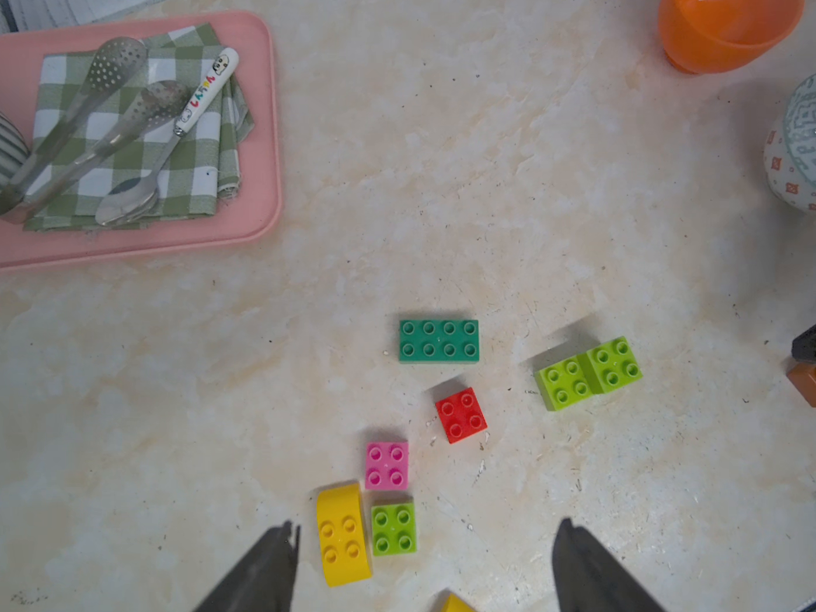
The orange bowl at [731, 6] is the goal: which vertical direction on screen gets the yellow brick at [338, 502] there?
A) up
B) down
A
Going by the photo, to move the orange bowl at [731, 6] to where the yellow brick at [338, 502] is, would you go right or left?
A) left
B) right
A
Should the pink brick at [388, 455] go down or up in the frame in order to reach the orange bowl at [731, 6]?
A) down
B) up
B
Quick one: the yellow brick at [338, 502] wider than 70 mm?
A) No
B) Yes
A
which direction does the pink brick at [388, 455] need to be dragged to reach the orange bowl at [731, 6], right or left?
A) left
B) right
B
